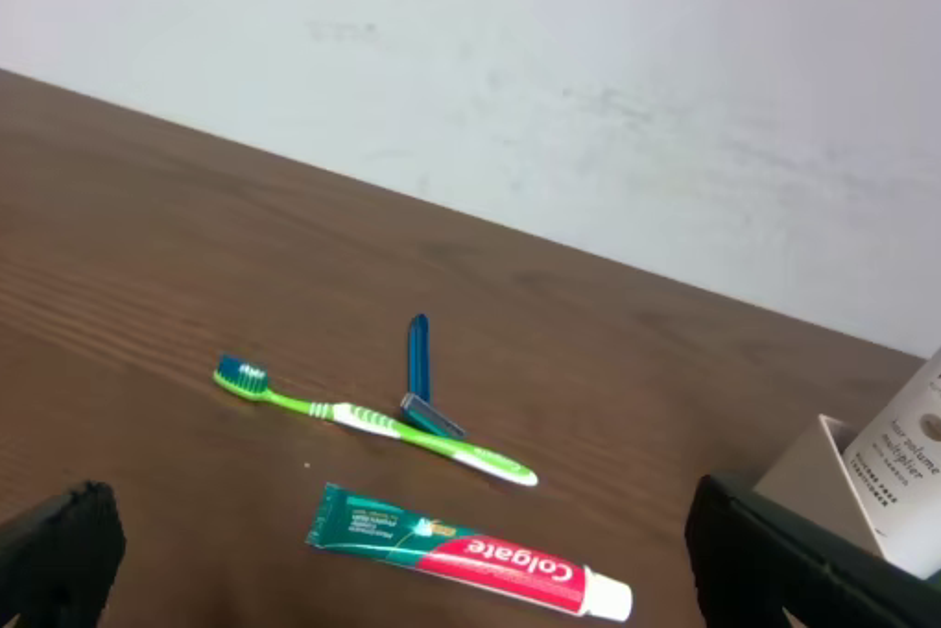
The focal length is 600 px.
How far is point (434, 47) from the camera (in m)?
0.543
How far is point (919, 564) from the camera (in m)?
0.244
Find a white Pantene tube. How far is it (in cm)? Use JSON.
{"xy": [912, 453], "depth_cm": 23.9}
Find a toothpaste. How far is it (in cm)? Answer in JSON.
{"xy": [362, 527], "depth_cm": 26.8}
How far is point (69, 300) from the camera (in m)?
0.360
